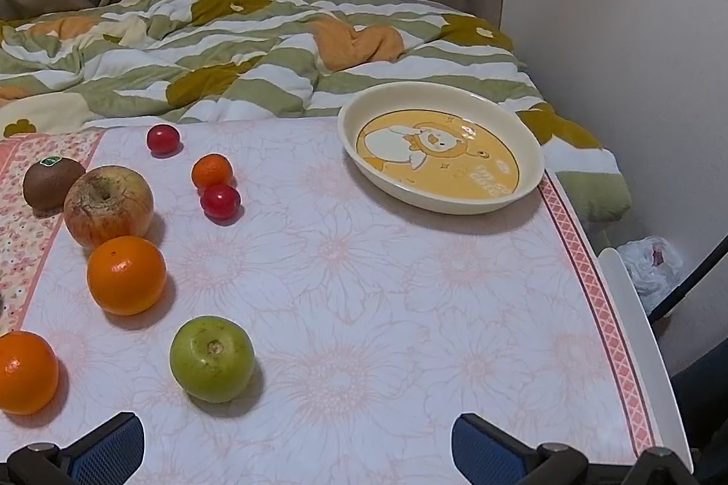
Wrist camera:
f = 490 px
Which side of the small orange fruit at column 213, row 168 do I nudge, right or left, so it ends up closer to the middle of the image?
Answer:
Left.
Would turning the camera right swing it toward or away from the green apple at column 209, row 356?
Answer:
Away from.
To bring the camera into contact with one of the small orange fruit at column 213, row 168 or the green apple, which needs less travel?
Answer:
The green apple.
Calling sorted(objects, key=lambda o: o.y) on pixel coordinates with y pointing down, which is first, the small orange fruit at column 213, row 168 or the green apple?
Answer:
The small orange fruit.
Cutting away the image from the top down, is the small orange fruit at column 213, row 168 gone before the green apple?
Answer:
Yes.
